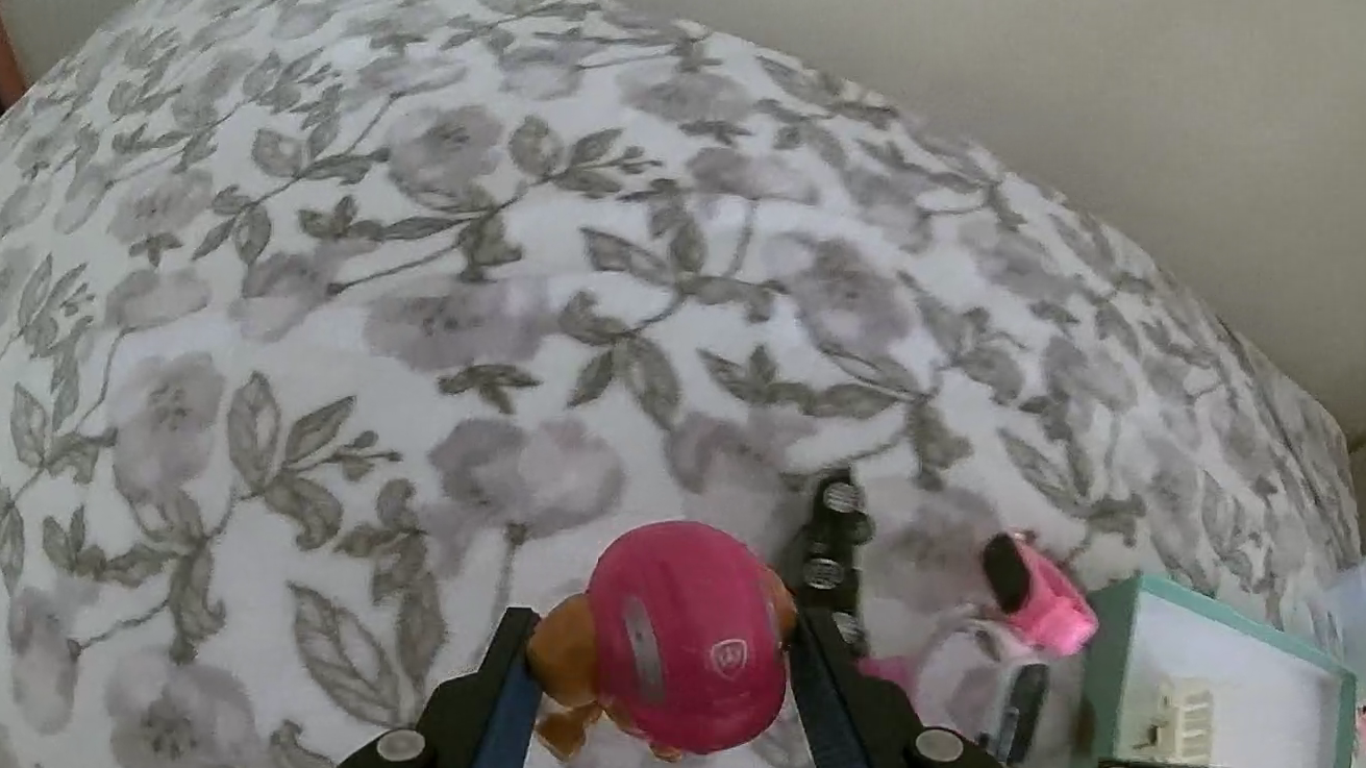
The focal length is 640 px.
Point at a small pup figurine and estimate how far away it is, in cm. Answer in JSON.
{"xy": [673, 637], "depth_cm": 9.5}
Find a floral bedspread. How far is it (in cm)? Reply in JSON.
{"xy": [297, 345], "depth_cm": 22.7}
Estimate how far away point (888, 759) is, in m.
0.074
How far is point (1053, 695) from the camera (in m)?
0.221
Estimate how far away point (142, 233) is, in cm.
24.2
